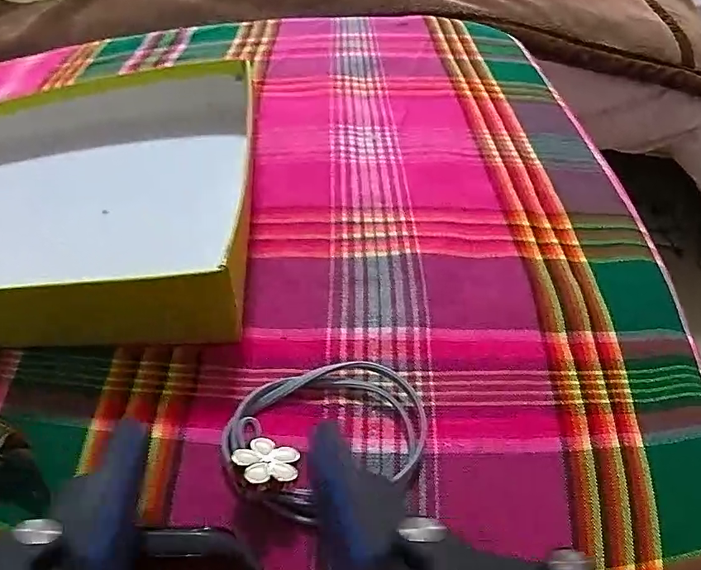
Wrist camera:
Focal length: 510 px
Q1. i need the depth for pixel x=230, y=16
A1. 0.615 meters

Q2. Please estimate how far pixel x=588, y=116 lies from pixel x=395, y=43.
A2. 0.489 meters

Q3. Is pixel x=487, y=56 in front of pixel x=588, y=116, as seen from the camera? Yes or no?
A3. yes

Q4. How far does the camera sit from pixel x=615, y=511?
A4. 0.124 meters

